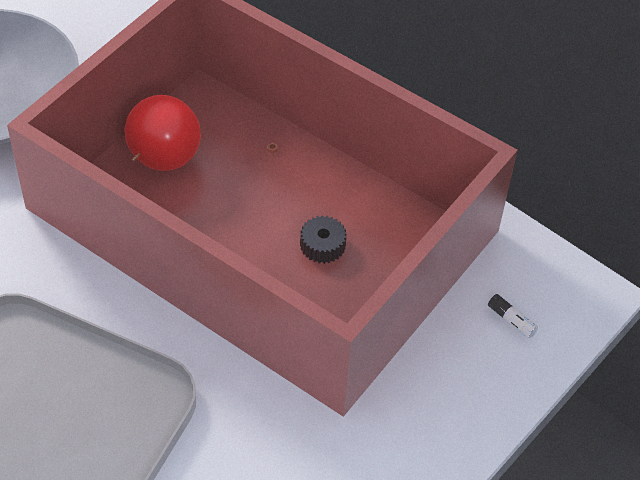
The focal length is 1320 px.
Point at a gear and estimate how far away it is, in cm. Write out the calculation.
Location: (323, 239)
Opposite edges: (323, 216), (323, 263)
Apparent size = 263 - 216 = 47 px
Real size ~ 4.6 cm
Distance from the camera = focal length * real size / apparent size = 1320 * 4.6 / 47 = 129.2 cm
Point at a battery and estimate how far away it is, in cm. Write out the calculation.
Location: (513, 316)
Opposite edges: (491, 298), (534, 333)
Apparent size = sqrt((534 - 491)**2 + (333 - 298)**2) = 55 px
Real size ~ 5.2 cm
Distance from the camera = focal length * real size / apparent size = 1320 * 5.2 / 55 = 124.8 cm
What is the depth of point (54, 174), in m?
1.20
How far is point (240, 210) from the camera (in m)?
1.29
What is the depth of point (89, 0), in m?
1.47
